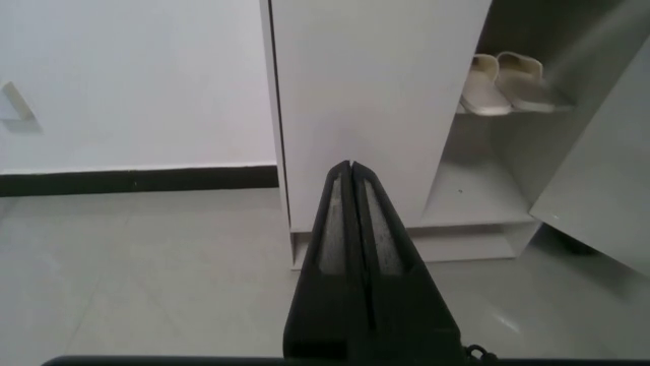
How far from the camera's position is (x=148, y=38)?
0.623 metres

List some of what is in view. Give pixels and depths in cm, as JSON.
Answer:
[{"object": "cabinet", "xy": [376, 92], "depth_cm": 42.6}]

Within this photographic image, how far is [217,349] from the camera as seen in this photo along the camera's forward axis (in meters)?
0.608

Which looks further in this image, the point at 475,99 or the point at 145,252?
the point at 145,252

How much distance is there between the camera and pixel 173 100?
2.333ft

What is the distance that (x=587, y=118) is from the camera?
51.8 cm

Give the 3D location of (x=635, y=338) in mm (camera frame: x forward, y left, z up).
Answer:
(640, -602, -293)

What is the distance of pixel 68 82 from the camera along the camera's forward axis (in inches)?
26.40

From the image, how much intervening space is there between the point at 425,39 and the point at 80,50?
63.6cm

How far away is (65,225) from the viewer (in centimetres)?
79.8

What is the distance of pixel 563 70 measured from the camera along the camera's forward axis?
1.882 ft

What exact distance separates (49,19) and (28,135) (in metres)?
0.297

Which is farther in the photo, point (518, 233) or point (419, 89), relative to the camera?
point (518, 233)

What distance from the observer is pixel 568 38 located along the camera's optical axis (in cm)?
56.2

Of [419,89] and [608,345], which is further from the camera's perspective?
[608,345]

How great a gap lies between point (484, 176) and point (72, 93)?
89.2cm

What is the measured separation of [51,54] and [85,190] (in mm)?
354

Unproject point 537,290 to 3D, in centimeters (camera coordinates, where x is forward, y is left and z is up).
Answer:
(70.2, -45.4, -22.0)
